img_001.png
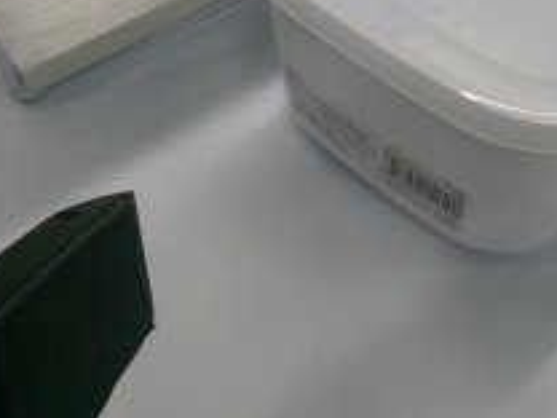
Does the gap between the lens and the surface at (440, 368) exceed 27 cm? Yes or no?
no
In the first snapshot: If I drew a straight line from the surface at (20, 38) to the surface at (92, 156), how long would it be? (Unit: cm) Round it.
5 cm
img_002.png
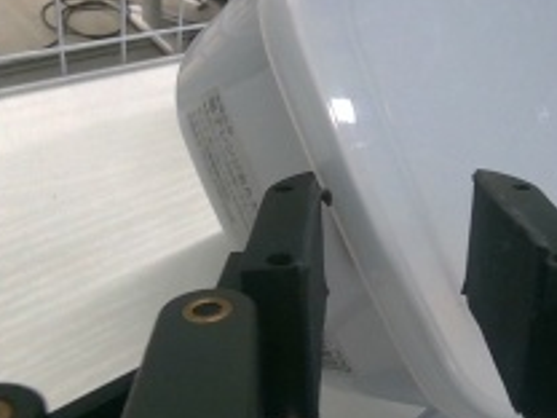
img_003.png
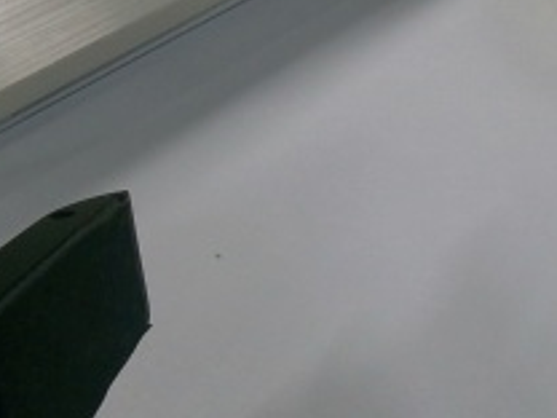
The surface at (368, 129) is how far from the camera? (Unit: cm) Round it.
20 cm
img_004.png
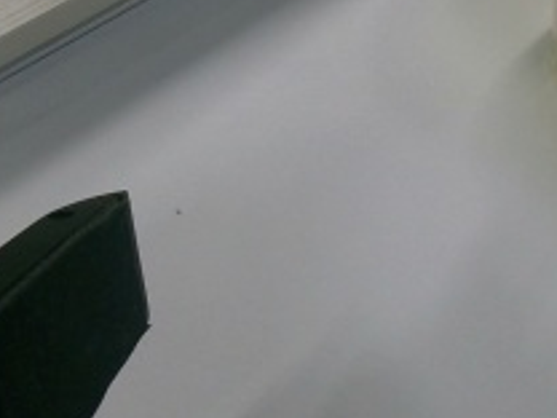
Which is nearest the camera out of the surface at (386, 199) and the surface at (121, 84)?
the surface at (386, 199)
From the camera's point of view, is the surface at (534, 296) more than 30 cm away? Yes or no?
no
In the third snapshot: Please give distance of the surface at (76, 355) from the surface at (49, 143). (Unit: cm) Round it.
14 cm
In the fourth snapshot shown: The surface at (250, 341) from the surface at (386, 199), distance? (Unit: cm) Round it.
6 cm
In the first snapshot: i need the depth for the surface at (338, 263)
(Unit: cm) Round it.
17 cm
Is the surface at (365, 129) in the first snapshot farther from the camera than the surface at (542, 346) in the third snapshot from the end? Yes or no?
yes
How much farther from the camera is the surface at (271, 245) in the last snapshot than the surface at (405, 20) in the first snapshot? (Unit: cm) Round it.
3 cm
